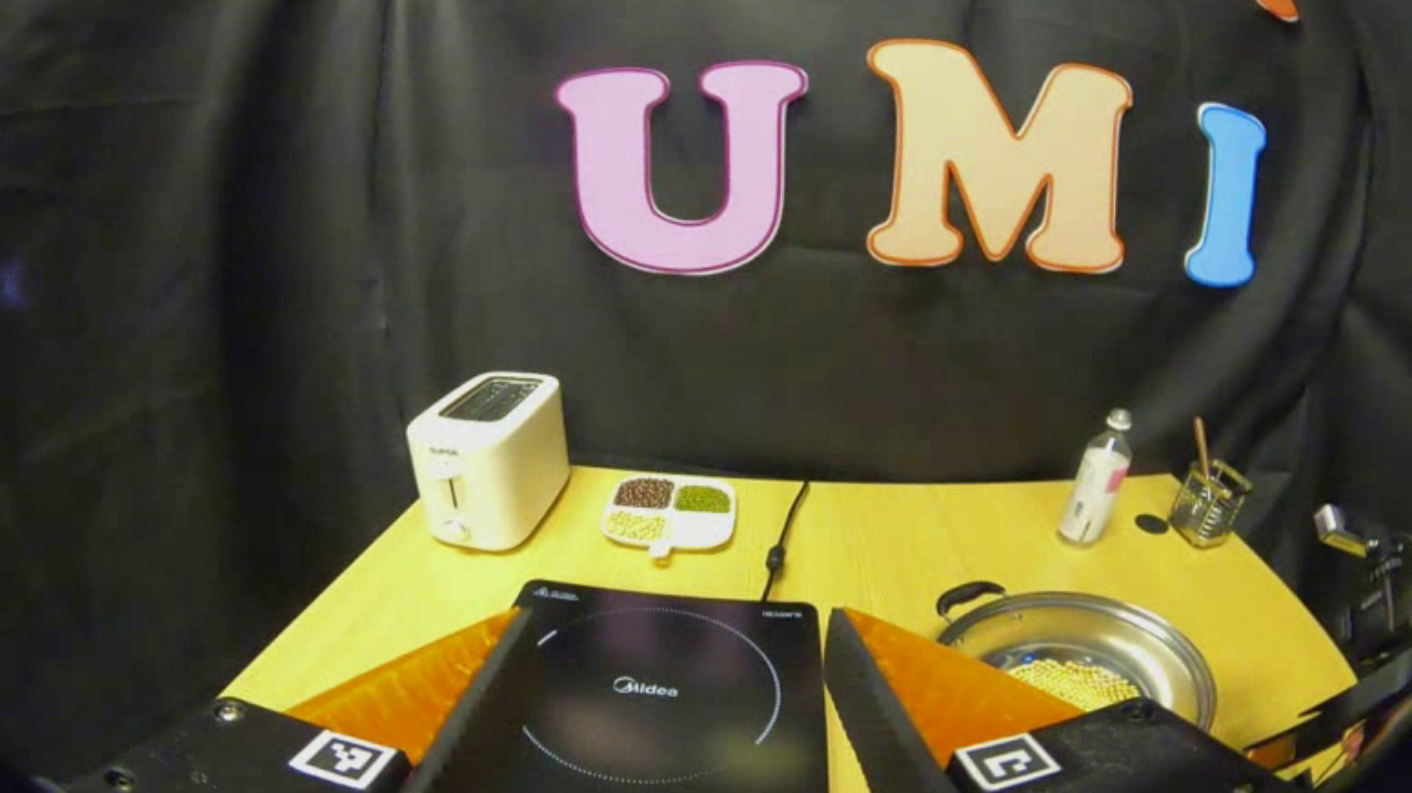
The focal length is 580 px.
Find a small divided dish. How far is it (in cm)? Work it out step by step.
Pixel: (663, 513)
Endpoints: (605, 511), (734, 521)
Size in the image = √((734 - 605)² + (521 - 511)²) = 129 px
Real size ≈ 15.5 cm
Depth = focal length · real size / size in the image = 580 · 15.5 / 129 = 69.7 cm
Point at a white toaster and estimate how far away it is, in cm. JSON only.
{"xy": [486, 437], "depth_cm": 56.2}
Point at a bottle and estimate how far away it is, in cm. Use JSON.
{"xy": [1109, 450], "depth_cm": 52.3}
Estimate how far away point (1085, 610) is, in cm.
37.4
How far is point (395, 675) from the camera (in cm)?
10.0
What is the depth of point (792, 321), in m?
0.717
